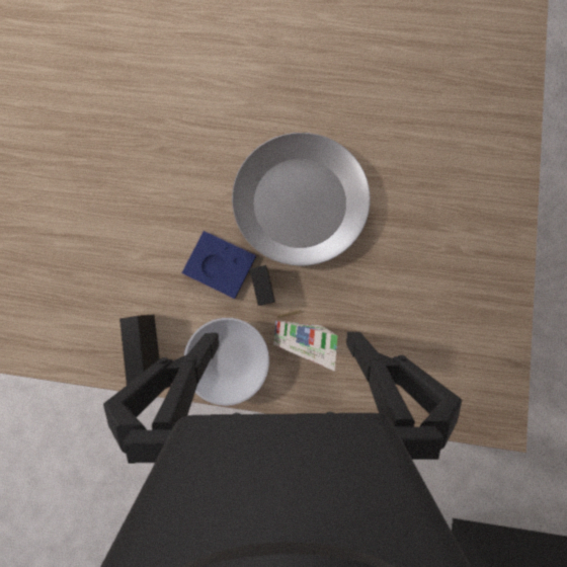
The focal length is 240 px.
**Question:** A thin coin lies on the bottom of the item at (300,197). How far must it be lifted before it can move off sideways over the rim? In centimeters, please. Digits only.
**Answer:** 2.2

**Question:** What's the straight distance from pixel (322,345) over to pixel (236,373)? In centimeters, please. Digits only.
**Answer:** 18.2

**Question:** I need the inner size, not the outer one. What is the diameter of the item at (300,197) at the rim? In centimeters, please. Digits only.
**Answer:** 23.6

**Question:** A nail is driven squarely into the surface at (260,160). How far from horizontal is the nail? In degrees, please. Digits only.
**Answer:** 58

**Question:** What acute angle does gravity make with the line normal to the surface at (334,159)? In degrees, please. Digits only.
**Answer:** 31

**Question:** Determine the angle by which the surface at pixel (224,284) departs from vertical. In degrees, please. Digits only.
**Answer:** 90

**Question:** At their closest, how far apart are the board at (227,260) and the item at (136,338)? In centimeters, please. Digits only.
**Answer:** 8.7

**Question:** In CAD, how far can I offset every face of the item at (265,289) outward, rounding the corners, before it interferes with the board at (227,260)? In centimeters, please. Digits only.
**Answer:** 0.6

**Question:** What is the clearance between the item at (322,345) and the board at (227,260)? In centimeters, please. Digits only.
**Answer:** 8.2

